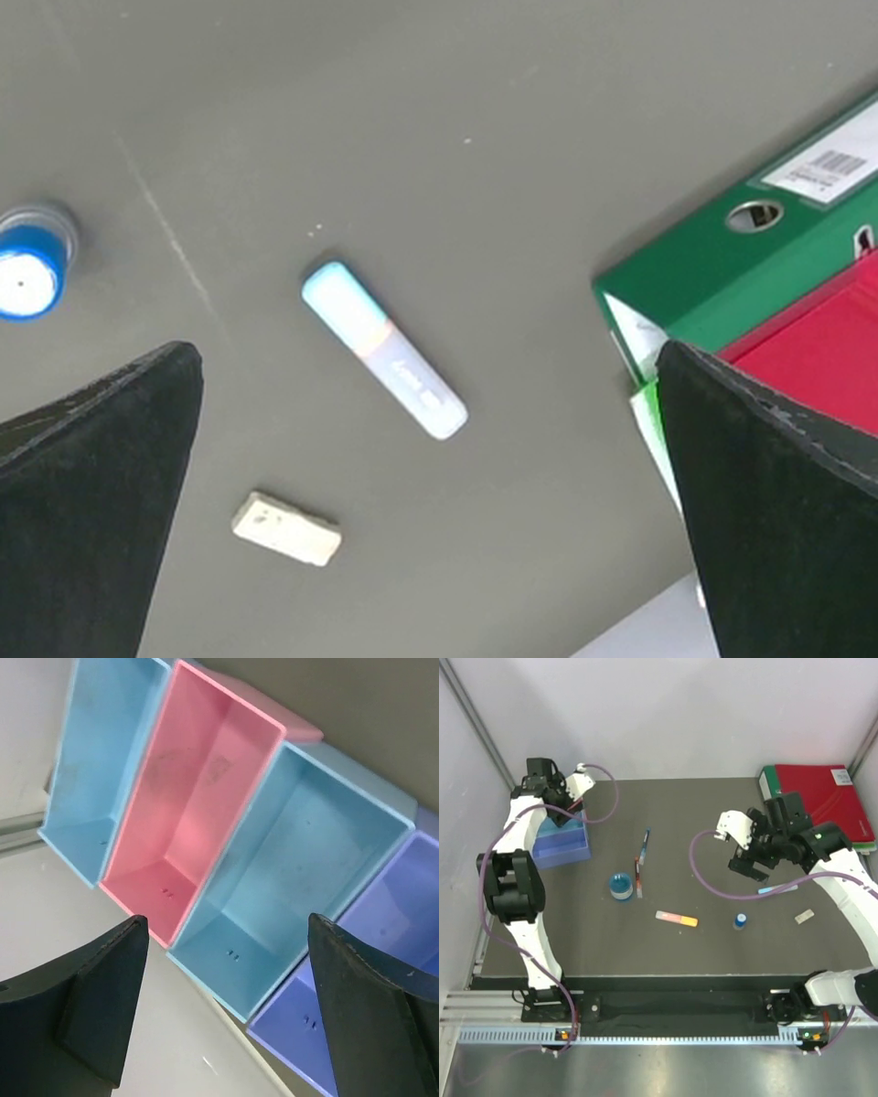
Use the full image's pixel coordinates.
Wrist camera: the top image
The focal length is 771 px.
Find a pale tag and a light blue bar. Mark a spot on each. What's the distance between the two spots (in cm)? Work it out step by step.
Pale tag: at (287, 532), depth ≈ 38.9 cm
Light blue bar: at (383, 352), depth ≈ 37.5 cm
Offset in the image plane ≈ 10.6 cm
Depth offset = 38.9 − 37.5 = 1.4 cm
Straight-line distance = √(offset in the image plane² + depth offset²) = √(10.6² + 1.4²) = 10.7 cm
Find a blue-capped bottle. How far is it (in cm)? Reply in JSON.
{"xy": [20, 279], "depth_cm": 26.0}
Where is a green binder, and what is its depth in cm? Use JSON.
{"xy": [840, 202], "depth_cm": 39.2}
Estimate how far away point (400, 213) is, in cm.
37.5
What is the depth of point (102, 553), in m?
0.105
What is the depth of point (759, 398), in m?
0.112
